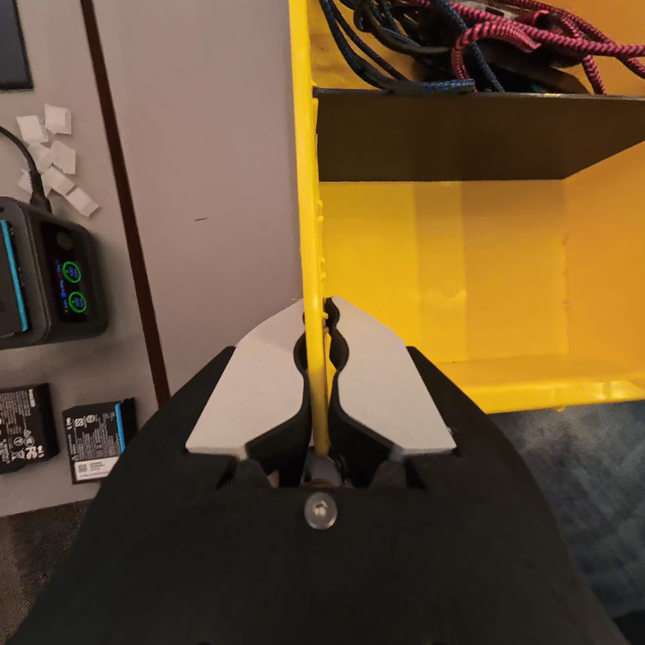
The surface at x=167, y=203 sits 17.7 centimeters from the camera.
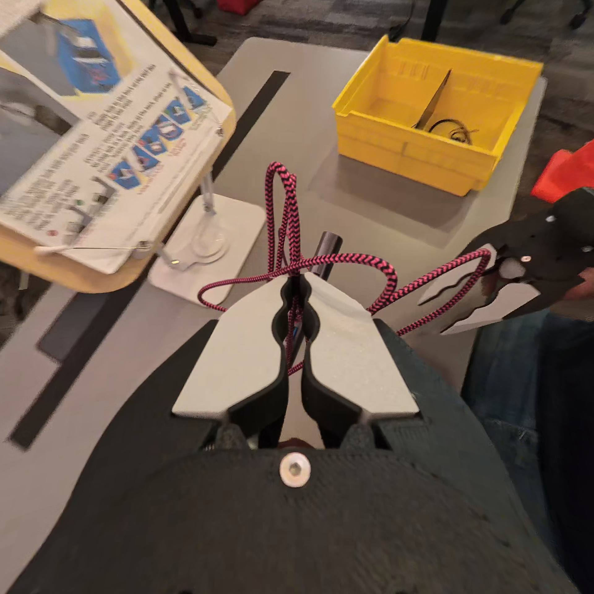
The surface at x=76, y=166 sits 27.0 centimeters from the camera.
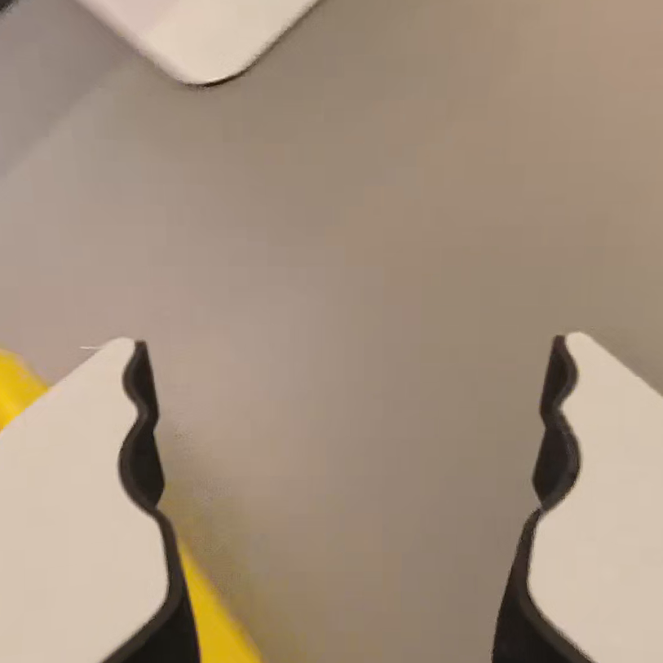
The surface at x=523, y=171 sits 33.5 centimeters from the camera.
